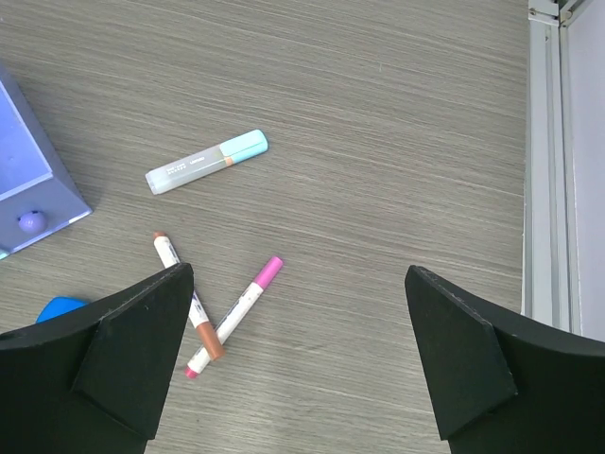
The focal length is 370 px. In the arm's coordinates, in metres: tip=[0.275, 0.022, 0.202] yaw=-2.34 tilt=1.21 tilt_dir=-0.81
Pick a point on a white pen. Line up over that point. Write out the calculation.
White pen: at (236, 314)
Spot straight below the gripper: (278, 316)
Offset right in the picture ≈ -0.036 m
Offset up in the picture ≈ 0.000 m
Picture right, in the arm's axes = (cos(yaw), sin(yaw)) = (cos(-2.34), sin(-2.34)) = (-0.696, -0.718)
Picture up, in the arm's axes = (-sin(yaw), cos(yaw)) = (0.718, -0.696)
Move = offset right × picture right + offset up × picture up = -0.036 × (-0.696, -0.718) + 0.000 × (0.718, -0.696) = (0.025, 0.026) m
Target = tip + move = (0.275, 0.022) + (0.025, 0.026) = (0.300, 0.048) m
Distance to move = √(0.025² + 0.026²) = 0.036 m
Lined up to begin with (within 0.02 m)? 0.036 ≥ 0.02, so no
